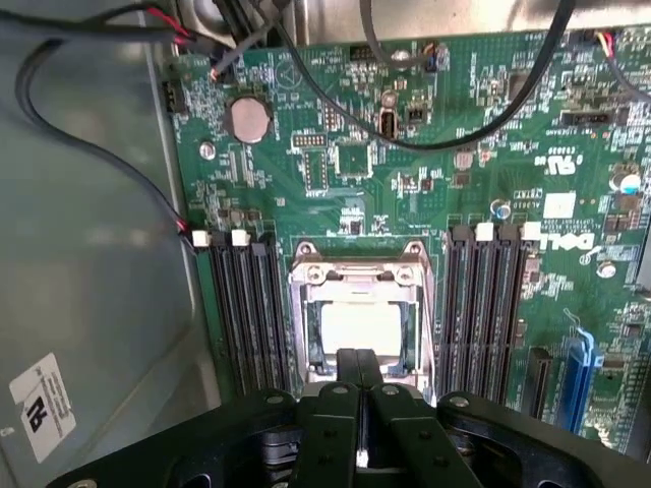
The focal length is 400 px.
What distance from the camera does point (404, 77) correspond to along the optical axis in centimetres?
17.6

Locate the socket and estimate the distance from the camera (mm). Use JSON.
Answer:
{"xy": [304, 305], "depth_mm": 219}

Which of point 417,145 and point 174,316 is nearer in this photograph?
point 417,145

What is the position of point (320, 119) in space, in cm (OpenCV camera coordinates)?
(-0.2, -6.1, 18.8)

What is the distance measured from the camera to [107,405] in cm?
15.5

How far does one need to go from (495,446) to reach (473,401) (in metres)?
0.013

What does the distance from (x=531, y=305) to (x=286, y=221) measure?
0.443ft

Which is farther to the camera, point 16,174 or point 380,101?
point 380,101

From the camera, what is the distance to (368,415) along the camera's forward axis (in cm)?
10.8

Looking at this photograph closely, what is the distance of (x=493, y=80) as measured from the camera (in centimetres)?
17.2

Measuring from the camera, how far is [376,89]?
180 mm

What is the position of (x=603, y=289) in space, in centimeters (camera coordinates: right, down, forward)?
(14.0, 2.0, 19.9)

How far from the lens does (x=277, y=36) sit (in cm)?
18.2

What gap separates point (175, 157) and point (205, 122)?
2.4cm

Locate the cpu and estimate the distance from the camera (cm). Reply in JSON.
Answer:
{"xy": [357, 326], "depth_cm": 21.6}

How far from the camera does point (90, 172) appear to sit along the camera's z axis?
0.477 ft

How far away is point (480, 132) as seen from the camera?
0.561ft

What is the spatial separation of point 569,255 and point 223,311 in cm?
18.4

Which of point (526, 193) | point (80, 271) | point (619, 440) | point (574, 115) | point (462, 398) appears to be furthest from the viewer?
point (619, 440)
